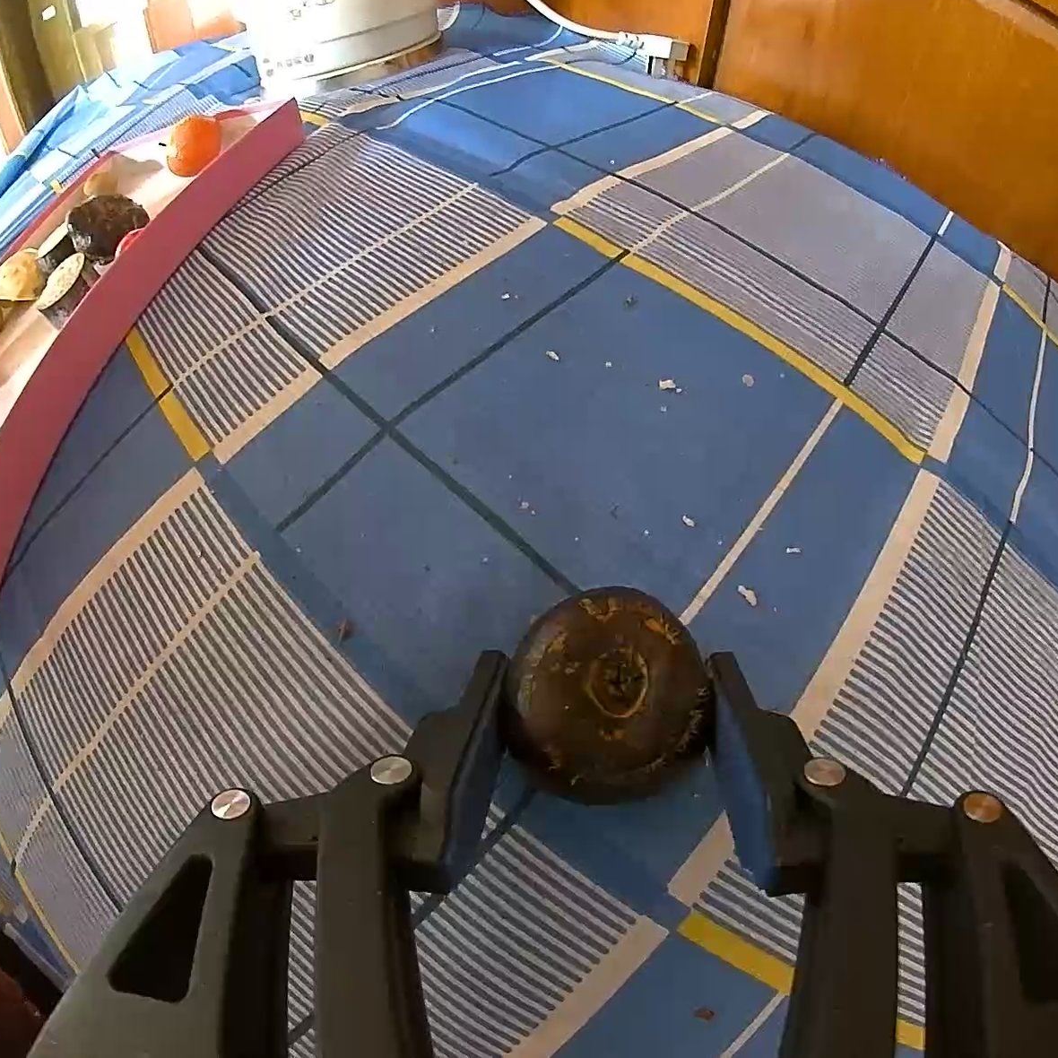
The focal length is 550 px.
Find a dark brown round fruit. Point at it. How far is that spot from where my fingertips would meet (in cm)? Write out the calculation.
Where the fingertips would meet: pixel (610, 670), depth: about 12.9 cm
Dark brown round fruit: pixel (608, 695), depth: about 10.1 cm
Forward = object depth - fingertip depth = 10.1 - 12.9 = -2.8 cm
Right of the fingertips: about -0.1 cm
Down from the fingertips: about -0.3 cm
Distance = sqrt(forward^2 + right^2 + down^2) = sqrt((-2.8)^2 + (-0.1)^2 + (-0.3)^2) = 2.8 cm
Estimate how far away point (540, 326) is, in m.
0.169
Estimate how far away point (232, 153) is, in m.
0.170
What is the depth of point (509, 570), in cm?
13.3
